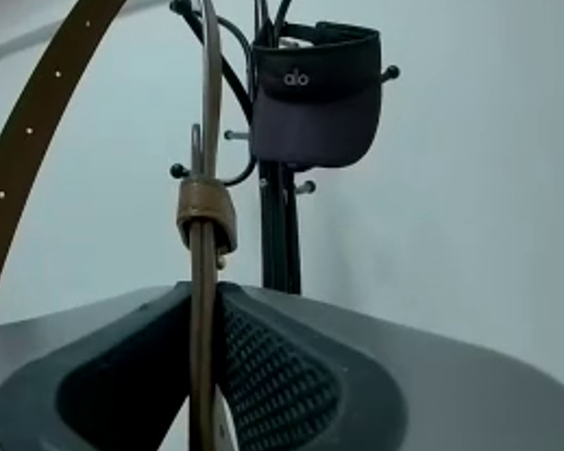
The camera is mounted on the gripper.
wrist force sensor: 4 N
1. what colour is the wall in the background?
The wall is a pale bluish white.
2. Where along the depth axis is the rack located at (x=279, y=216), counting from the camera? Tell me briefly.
The rack located at (x=279, y=216) lies at roughly 42.5cm from the camera.
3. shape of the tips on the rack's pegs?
Small round balls
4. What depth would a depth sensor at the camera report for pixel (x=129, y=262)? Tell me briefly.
Pixel (x=129, y=262) appears at a camera distance of 75.8cm.
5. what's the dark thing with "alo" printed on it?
It's a sun visor.
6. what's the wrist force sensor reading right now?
The wrist force sensor reads 4 N.
